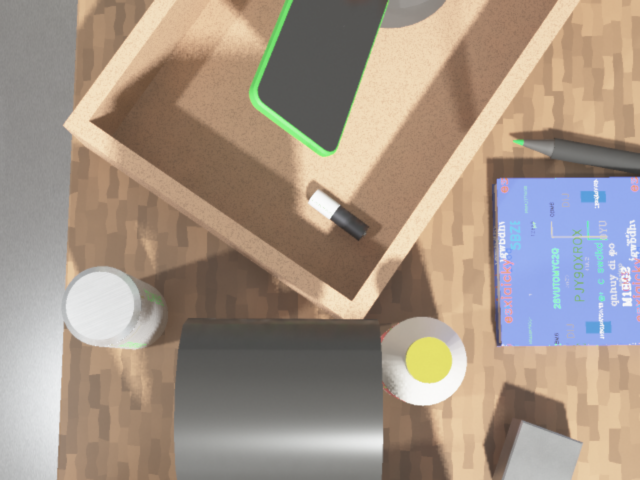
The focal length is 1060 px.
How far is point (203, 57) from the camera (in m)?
0.85
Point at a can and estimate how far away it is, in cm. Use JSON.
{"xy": [113, 309], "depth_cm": 70.0}
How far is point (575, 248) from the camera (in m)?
0.81
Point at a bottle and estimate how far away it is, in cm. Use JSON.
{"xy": [422, 361], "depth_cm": 68.5}
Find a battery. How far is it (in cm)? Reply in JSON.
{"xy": [338, 215], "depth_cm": 82.5}
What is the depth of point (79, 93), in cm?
85.5
